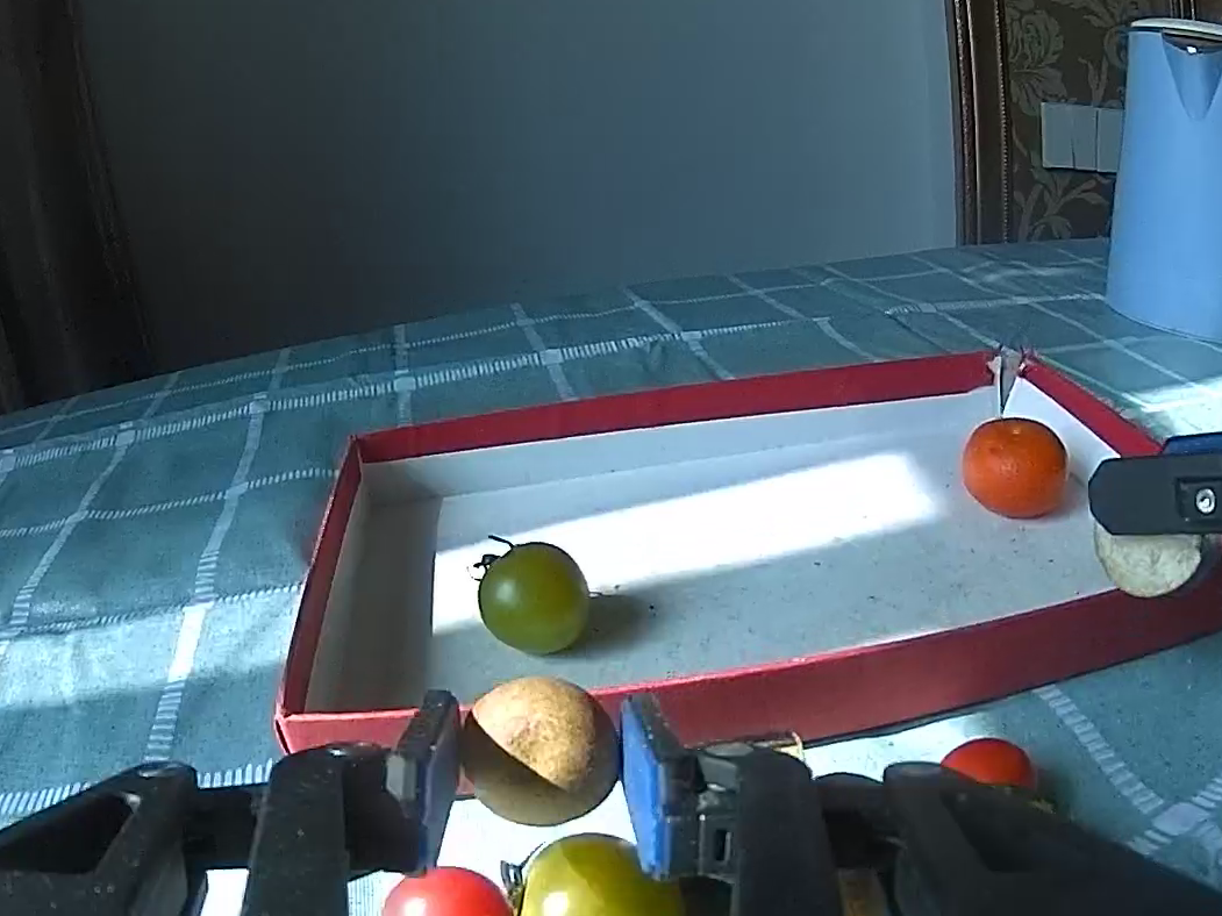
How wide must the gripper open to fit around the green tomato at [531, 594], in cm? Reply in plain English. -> The breadth of the green tomato at [531, 594] is about 3.4 centimeters.
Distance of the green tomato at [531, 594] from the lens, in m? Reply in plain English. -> The green tomato at [531, 594] is at a depth of 0.265 meters.
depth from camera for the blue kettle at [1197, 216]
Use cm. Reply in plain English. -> The distance from the camera to the blue kettle at [1197, 216] is 46.3 centimeters.
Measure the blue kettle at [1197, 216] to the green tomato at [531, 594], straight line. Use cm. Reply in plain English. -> The 3D distance between the blue kettle at [1197, 216] and the green tomato at [531, 594] comes to 55.8 centimeters.
